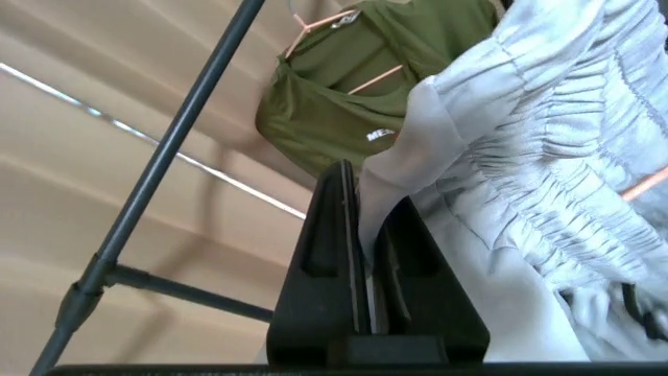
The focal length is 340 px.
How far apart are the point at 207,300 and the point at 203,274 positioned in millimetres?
196

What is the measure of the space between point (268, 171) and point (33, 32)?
392 millimetres

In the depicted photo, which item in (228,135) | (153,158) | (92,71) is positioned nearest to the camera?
(153,158)

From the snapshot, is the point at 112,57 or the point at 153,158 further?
the point at 112,57

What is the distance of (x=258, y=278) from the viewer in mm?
761

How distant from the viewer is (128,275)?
1.409 ft

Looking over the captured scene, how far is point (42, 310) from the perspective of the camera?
21.23 inches

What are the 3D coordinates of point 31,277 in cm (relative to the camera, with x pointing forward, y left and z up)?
(51.3, 44.8, -13.5)

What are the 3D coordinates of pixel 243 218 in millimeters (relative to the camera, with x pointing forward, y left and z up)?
(699, 174, -62)

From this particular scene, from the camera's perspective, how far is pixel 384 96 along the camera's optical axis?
0.590 m

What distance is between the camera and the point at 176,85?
0.605 meters

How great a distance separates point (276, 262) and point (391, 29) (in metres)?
0.553

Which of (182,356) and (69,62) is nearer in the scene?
(69,62)

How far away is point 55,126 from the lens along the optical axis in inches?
19.76

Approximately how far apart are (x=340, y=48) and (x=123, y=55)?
0.351 metres

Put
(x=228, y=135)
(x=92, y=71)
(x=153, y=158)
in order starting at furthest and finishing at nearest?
(x=228, y=135), (x=92, y=71), (x=153, y=158)

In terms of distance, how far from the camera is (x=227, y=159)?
618 millimetres

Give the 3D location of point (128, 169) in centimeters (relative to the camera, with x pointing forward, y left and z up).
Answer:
(57.3, 33.6, 3.1)

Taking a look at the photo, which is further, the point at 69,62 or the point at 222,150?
the point at 222,150

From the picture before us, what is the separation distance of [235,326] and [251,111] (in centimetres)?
47.6

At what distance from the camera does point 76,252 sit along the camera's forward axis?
1.768 feet

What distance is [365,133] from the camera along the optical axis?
65.8 cm

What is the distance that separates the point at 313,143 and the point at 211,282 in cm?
34.3
